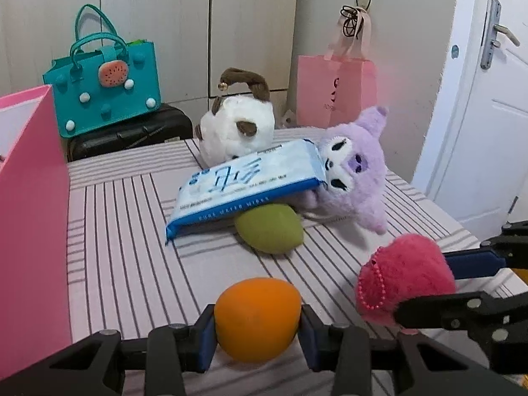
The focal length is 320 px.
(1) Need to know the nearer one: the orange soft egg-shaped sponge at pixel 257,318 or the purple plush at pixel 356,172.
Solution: the orange soft egg-shaped sponge
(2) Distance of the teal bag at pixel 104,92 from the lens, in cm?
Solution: 67.7 centimetres.
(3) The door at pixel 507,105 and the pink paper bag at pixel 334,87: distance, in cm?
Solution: Looks like 62.1 centimetres.
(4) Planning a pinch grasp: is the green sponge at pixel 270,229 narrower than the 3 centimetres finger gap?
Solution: no
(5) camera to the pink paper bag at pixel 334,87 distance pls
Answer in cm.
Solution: About 86.4 centimetres from the camera.
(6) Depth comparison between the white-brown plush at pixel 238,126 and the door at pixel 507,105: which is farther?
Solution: The door is more distant.
